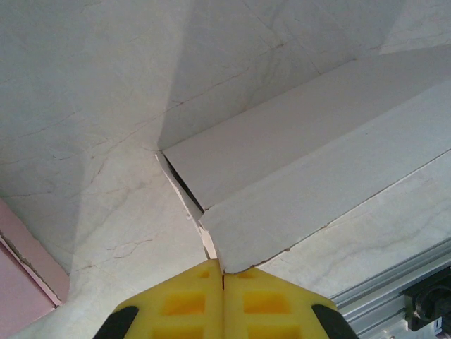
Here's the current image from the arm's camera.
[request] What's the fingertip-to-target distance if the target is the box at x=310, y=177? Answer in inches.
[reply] From the fingertips, the distance to the box at x=310, y=177 comes to 1.8 inches.
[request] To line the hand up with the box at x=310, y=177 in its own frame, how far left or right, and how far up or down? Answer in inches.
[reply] To line the gripper up with the box at x=310, y=177 in its own frame, it should move 1.3 inches right and 1.0 inches up.
